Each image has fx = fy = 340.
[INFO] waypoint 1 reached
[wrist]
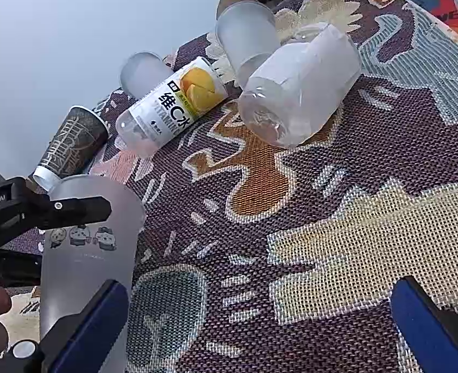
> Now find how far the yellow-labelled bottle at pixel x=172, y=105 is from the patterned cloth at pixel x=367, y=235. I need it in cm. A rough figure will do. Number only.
26
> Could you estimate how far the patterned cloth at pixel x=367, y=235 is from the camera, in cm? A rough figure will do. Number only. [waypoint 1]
17
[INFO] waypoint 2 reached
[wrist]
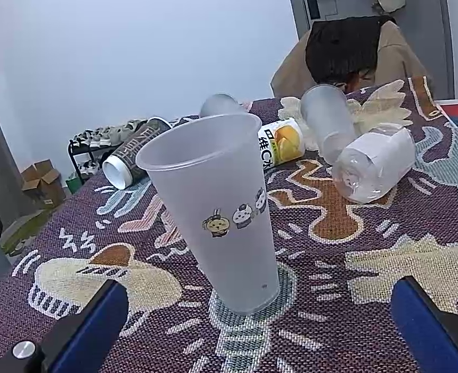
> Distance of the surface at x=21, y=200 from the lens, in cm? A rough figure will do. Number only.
261
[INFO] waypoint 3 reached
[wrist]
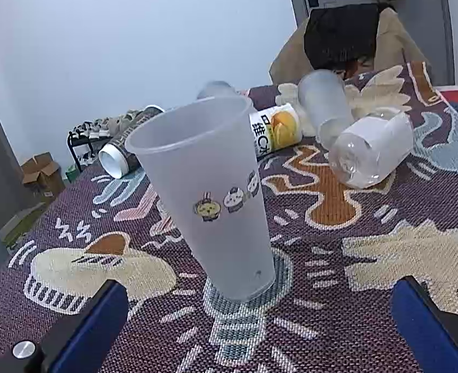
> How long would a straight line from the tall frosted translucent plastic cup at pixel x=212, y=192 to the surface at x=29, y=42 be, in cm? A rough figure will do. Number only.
262
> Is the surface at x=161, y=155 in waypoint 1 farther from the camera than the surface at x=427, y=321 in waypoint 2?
yes
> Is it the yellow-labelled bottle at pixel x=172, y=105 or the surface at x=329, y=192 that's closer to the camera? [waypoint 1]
surface at x=329, y=192
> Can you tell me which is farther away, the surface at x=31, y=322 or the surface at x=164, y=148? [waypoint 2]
surface at x=31, y=322
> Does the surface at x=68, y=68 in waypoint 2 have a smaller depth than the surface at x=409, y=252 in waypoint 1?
no
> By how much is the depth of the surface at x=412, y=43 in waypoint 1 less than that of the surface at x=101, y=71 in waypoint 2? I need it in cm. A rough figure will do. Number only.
178
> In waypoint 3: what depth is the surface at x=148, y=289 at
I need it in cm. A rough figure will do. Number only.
31
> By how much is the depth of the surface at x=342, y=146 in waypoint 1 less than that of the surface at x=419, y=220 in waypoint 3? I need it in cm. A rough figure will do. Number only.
4
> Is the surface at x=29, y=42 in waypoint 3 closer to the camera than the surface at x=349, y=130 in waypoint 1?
no
